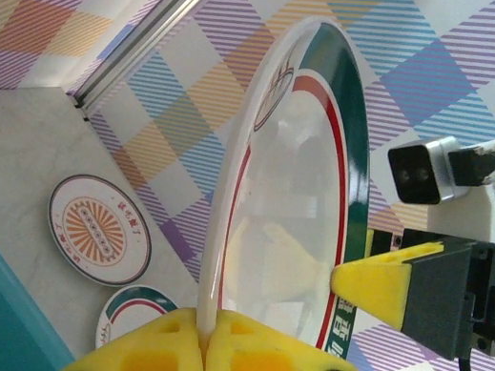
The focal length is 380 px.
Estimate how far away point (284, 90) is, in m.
0.141
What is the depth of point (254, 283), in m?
0.156
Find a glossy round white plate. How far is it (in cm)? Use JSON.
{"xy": [98, 228], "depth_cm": 55.8}
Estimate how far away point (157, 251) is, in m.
0.642
